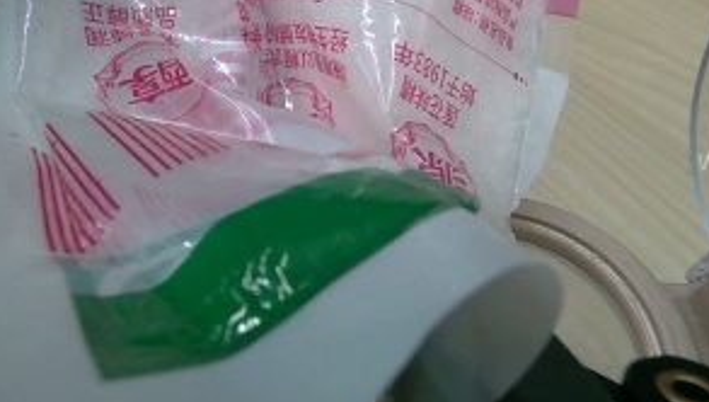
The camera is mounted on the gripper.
Operator: Can you tell me which is farther away, the point at (656, 39) or the point at (652, 236)?
Robot: The point at (656, 39)
Operator: Looking at this photo, what's the depth of the point at (681, 349), in cm?
Robot: 11.7 cm
Operator: What's the range from the camera to the point at (642, 270), in cm?
Robot: 12.6 cm
Operator: Depth of the point at (690, 253) from the viewer, in cm?
Robot: 22.2 cm
Operator: Which is farther from the spot the photo was taken from, the point at (601, 260) or the point at (625, 146)?
Robot: The point at (625, 146)
Operator: Can you estimate how far the point at (625, 146) is from the point at (681, 349), in cm?
Robot: 15.9 cm
